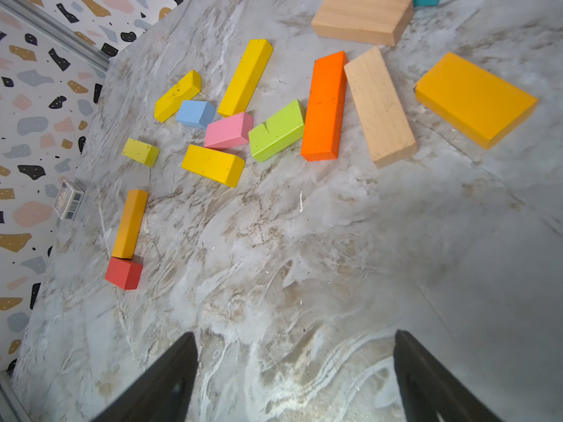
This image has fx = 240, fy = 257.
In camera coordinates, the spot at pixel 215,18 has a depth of 376 millimetres.
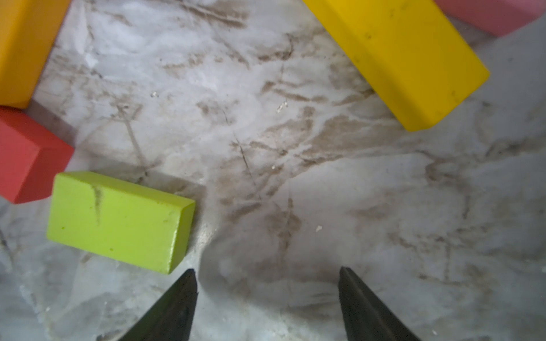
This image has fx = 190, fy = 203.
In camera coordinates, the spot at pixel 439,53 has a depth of 76 millimetres.
